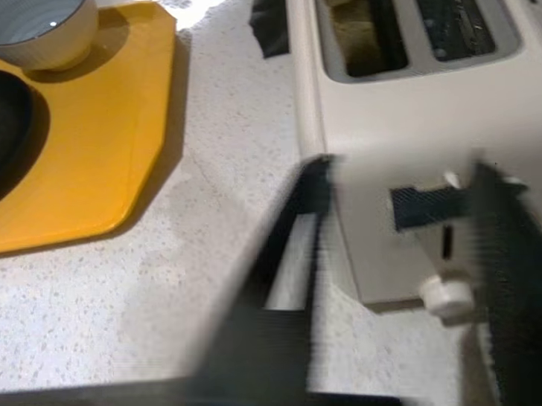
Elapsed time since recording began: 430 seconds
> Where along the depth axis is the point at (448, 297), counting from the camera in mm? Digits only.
263
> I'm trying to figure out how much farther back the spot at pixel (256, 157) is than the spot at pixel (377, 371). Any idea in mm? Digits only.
121
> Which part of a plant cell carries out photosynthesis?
The chloroplast
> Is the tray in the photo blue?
No, the tray is yellow.
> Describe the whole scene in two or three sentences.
A cream toaster sits on a pale speckled counter, with a slice of bread visible in one of its slots. To the left is a yellow tray holding a light-coloured bowl and part of a dark round object. Blurry dark gripper fingers reach in from the bottom of the view.
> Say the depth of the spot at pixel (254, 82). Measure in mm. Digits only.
478
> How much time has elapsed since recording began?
430 seconds have elapsed since recording began.
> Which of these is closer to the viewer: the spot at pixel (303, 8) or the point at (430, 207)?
point at (430, 207)
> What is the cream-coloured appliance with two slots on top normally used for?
Toasting bread
